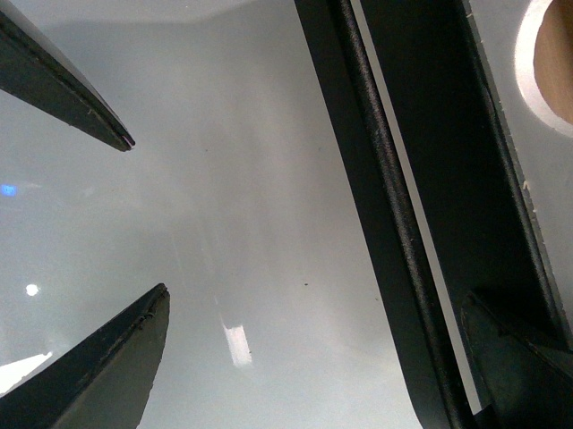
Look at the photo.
Q1. What is the direct line distance between the point at (182, 186) and the point at (90, 388)?
(A) 0.17 meters
(B) 0.07 meters
(C) 0.11 meters
A1. A

Q2. At what distance from the camera does the point at (182, 186) appear?
(A) 0.22 meters
(B) 0.12 meters
(C) 0.06 meters
A2. A

Q3. How do the point at (90, 388) and the point at (171, 22) compare, which is closer to the camera?
(A) the point at (90, 388)
(B) the point at (171, 22)
A3. A

Q4. Looking at this photo, what's the depth of the point at (461, 311)?
(A) 0.06 meters
(B) 0.16 meters
(C) 0.04 meters
(D) 0.10 meters
A4. D

Q5. Looking at this photo, what's the depth of the point at (178, 227)?
(A) 0.22 meters
(B) 0.35 meters
(C) 0.55 meters
A5. A

Q6. Estimate how far from the lens the point at (306, 351) is.
(A) 0.13 meters
(B) 0.07 meters
(C) 0.24 meters
A6. C

Q7. For the log: distance between the point at (178, 227) and the point at (172, 108)?
(A) 0.05 meters
(B) 0.03 meters
(C) 0.08 meters
(D) 0.12 meters
A7. C

